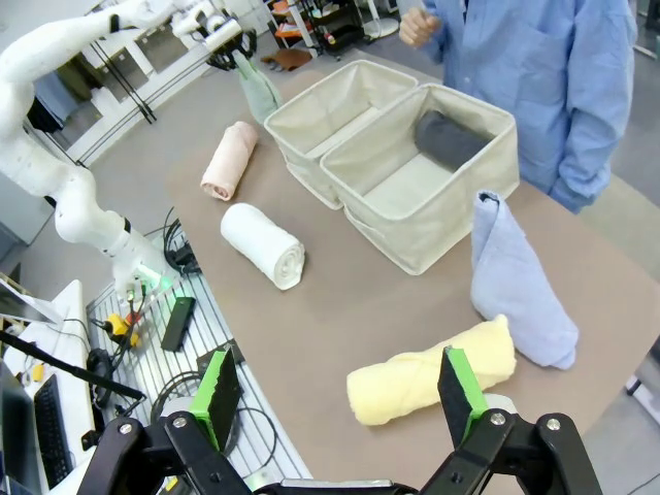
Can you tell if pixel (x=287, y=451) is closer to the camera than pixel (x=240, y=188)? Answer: Yes.
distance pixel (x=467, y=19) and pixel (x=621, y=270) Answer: Roughly 0.520 m.
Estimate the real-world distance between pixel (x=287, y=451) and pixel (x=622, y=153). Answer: Roughly 2.104 m.
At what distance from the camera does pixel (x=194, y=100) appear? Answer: Roughly 3.405 m.
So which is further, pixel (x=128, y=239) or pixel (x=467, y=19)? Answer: Pixel (x=128, y=239).
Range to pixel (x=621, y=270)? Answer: Roughly 0.468 m.
